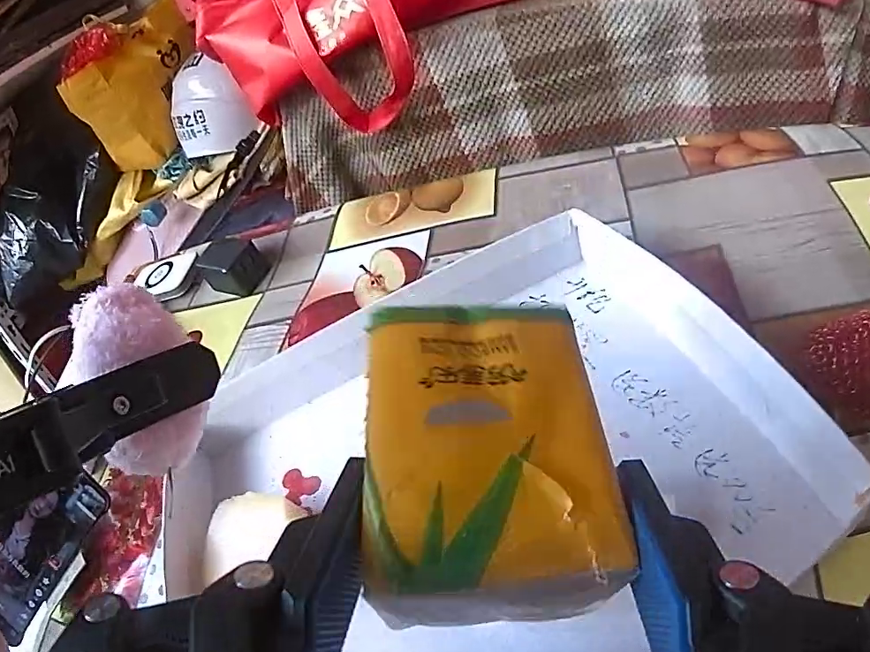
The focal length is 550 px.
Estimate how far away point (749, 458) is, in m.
0.23
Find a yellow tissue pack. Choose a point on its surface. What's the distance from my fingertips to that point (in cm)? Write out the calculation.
Where the fingertips would meet: at (499, 480), depth ~ 12.9 cm
Yellow tissue pack: at (492, 503), depth ~ 10.0 cm
Ahead = object depth - fingertip depth = 10.0 - 12.9 = -2.9 cm
Right of the fingertips ~ -0.2 cm
Down from the fingertips ~ -0.4 cm
Total distance = sqrt(ahead**2 + right**2 + down**2) = sqrt((-2.9)**2 + (-0.2)**2 + (-0.4)**2) = 2.9 cm
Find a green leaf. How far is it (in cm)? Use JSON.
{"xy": [434, 542], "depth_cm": 9.6}
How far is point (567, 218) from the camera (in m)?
0.34
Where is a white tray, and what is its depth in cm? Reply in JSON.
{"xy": [737, 447], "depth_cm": 23.8}
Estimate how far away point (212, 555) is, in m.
0.24
